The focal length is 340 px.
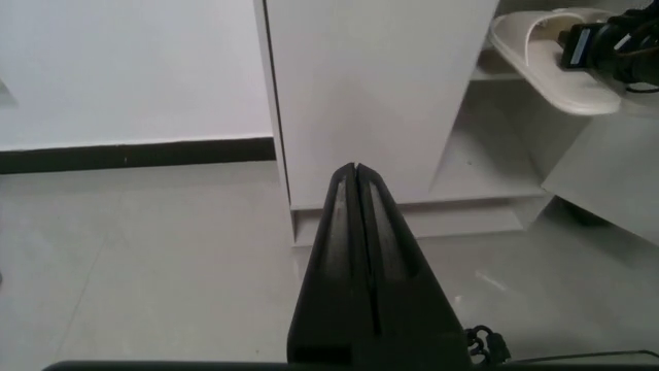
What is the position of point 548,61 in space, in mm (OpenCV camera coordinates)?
(236, -137, 348)

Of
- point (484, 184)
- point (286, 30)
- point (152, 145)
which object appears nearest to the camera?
point (286, 30)

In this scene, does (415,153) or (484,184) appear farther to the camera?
(484,184)

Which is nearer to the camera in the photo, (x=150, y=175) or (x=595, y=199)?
(x=595, y=199)

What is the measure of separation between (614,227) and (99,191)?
41.75 inches

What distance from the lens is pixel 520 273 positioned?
606 millimetres

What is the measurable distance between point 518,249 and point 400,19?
51.8 cm

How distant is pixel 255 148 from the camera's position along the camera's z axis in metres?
0.72

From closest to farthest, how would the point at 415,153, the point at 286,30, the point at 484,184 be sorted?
1. the point at 286,30
2. the point at 415,153
3. the point at 484,184

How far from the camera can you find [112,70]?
57.9 cm

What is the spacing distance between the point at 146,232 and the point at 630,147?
2.581 ft

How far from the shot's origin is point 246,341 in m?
0.53

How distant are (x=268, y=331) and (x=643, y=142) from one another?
23.27 inches

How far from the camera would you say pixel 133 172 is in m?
0.72

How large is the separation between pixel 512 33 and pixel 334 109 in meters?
0.22

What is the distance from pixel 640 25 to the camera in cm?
28.8

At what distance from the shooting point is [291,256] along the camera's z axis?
61.7 centimetres

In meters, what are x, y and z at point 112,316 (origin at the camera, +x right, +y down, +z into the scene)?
(-0.347, 0.206, 0.547)

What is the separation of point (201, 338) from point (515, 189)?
22.20 inches

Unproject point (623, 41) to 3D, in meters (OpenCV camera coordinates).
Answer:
(0.267, -0.134, 0.294)

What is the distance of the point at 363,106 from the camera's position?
0.39 meters

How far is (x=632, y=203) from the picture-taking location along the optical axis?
19.11 inches

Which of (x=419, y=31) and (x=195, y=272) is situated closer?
(x=419, y=31)
